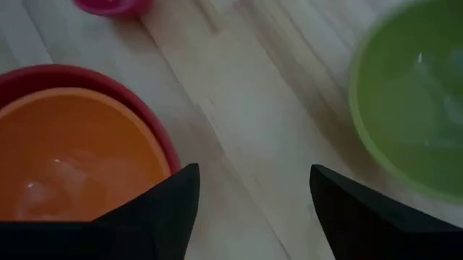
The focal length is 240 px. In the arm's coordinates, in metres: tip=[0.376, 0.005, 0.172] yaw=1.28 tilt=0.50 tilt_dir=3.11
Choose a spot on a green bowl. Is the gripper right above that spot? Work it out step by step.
Green bowl: at (406, 94)
Going straight down, the gripper lands at: (262, 165)
Gap right in the picture ≈ 0.162 m
Gap up in the picture ≈ 0.079 m
Picture right, in the arm's axes = (cos(yaw), sin(yaw)) = (cos(1.28), sin(1.28)) = (0.287, 0.958)
Picture up, in the arm's axes = (-sin(yaw), cos(yaw)) = (-0.958, 0.287)
Move = gap right · picture right + gap up · picture up = 0.162 · (0.287, 0.958) + 0.079 · (-0.958, 0.287) = (-0.029, 0.178) m
Target = tip + move = (0.376, 0.005) + (-0.029, 0.178) = (0.347, 0.183) m
Distance to move = √((-0.029)² + 0.178²) = 0.180 m
Lined up (within 0.02 m)? 0.180 ≥ 0.02, so no
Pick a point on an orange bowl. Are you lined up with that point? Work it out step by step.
Orange bowl: at (82, 158)
Going straight down, the gripper lands at: (262, 165)
Gap right in the picture ≈ -0.195 m
Gap up in the picture ≈ 0.006 m
Picture right, in the arm's axes = (cos(yaw), sin(yaw)) = (cos(1.28), sin(1.28)) = (0.287, 0.958)
Picture up, in the arm's axes = (-sin(yaw), cos(yaw)) = (-0.958, 0.287)
Move = gap right · picture right + gap up · picture up = -0.195 · (0.287, 0.958) + 0.006 · (-0.958, 0.287) = (-0.062, -0.185) m
Target = tip + move = (0.376, 0.005) + (-0.062, -0.185) = (0.314, -0.180) m
Distance to move = √((-0.062)² + (-0.185)²) = 0.195 m
Lined up (within 0.02 m)? 0.195 ≥ 0.02, so no
